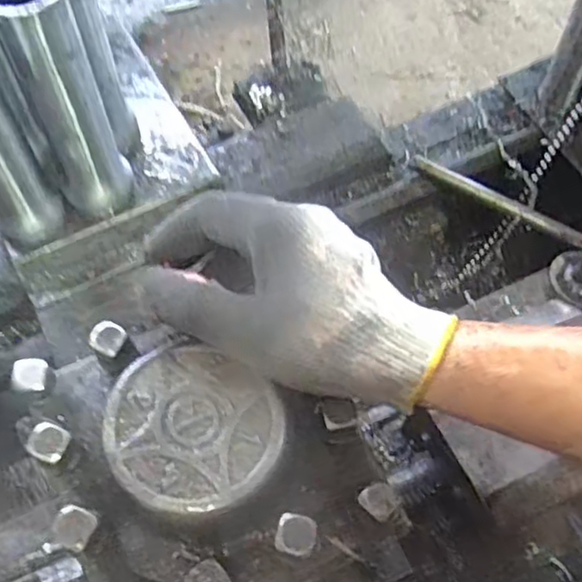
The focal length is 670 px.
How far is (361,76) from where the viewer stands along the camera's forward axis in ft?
6.037

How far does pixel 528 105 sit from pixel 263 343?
1.725 feet

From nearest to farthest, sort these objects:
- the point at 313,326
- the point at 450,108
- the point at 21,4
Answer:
the point at 313,326 < the point at 21,4 < the point at 450,108

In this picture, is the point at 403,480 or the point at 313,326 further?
the point at 403,480

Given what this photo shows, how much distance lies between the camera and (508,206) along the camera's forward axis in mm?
635

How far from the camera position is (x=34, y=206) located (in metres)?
0.521

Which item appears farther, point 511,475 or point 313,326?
point 511,475

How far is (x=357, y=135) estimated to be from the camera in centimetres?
65.4

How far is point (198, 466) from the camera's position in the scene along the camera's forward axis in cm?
28.8

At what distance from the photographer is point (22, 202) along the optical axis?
513 mm

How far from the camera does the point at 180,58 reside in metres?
1.886

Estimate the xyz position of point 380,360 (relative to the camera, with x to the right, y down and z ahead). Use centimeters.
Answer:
(3.9, 3.0, 29.1)

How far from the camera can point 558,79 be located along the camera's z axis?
662mm

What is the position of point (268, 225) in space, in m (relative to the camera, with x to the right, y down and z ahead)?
(-0.011, -0.029, 0.299)

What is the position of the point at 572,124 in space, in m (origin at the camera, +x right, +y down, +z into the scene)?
(0.269, -0.159, 0.657)

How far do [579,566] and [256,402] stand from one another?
1.036 ft

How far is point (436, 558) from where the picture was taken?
0.467m

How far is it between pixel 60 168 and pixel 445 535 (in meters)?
0.395

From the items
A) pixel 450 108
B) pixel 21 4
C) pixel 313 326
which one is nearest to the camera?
pixel 313 326

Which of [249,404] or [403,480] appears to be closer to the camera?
[249,404]

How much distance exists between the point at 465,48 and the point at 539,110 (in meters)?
1.306

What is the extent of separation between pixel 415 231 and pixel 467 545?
0.359 metres

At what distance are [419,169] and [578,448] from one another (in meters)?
0.394
